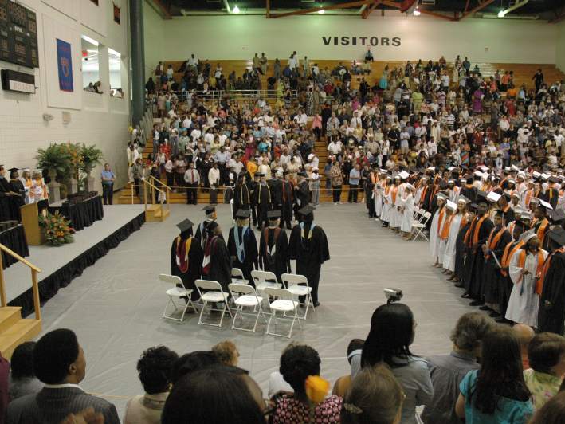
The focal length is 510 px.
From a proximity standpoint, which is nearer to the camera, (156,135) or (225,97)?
(156,135)

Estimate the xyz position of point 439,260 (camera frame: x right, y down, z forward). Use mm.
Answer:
(3283, 1008, 10677)

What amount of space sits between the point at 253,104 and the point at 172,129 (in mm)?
6073

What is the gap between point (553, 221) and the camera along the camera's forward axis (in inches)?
342

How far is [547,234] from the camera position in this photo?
309 inches

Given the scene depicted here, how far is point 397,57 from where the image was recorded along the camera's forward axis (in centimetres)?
3123

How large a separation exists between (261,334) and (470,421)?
15.4 feet

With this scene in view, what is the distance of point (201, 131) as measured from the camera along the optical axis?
71.2 feet

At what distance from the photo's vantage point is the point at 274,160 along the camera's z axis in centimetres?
1997

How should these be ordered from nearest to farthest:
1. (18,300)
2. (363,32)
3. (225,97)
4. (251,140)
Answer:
(18,300) < (251,140) < (225,97) < (363,32)

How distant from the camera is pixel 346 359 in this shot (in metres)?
6.46

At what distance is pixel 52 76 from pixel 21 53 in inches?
85.7

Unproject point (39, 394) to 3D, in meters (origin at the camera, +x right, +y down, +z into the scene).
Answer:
(-1.20, 0.90, 2.51)

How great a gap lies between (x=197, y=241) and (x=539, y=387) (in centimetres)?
592

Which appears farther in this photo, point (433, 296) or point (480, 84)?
point (480, 84)

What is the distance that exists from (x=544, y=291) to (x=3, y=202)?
1090 cm

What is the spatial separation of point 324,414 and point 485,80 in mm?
30157

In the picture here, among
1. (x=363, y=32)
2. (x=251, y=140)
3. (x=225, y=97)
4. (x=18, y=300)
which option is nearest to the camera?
(x=18, y=300)

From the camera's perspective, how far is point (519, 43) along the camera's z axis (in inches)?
1262

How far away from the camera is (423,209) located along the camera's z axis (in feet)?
46.9

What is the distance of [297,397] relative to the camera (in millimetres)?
2598

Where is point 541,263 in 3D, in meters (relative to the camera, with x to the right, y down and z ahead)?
(3.55, 0.71, 7.01)

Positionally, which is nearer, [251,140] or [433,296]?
[433,296]
